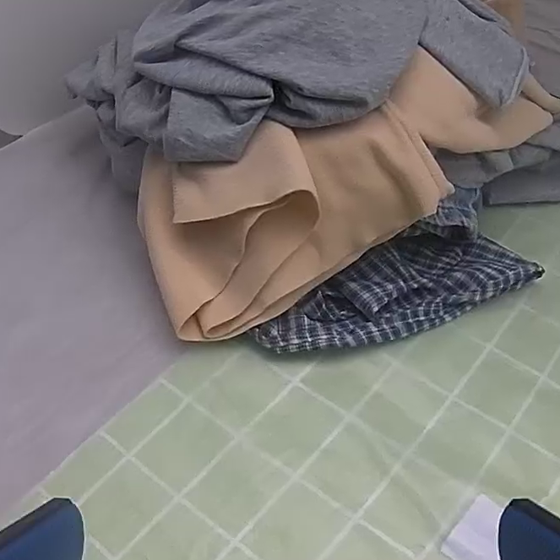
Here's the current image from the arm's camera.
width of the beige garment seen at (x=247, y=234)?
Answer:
9.8 cm
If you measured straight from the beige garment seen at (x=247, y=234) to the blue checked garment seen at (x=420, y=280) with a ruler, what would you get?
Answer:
11.3 cm
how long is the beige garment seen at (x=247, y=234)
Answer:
17.8 cm
